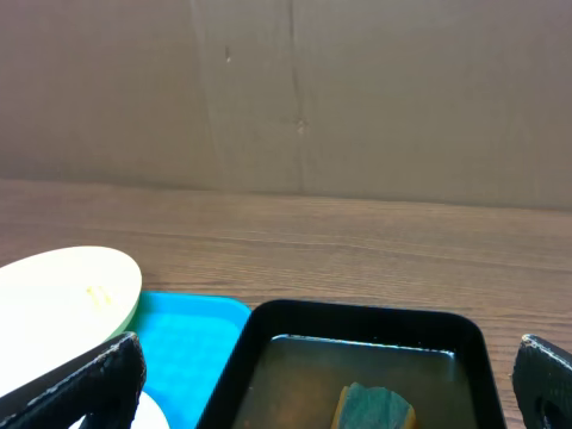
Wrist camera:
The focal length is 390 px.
Input: how much further forward from the gripper tips to the white plate at column 45, row 308
No need to be exact.
Output: approximately 24 cm
Input: How far away along the pointing direction is the tray at column 315, row 346 from the gripper fingertips? No need to be exact.
Output: approximately 19 cm
Input: To get my fingers lined up with the tray at column 315, row 346, which way and how far do I move sideways? No need to be exact.
Output: left: 1 cm
Input: Is the gripper to the left of the white plate at column 45, row 308 in the image?
Output: no
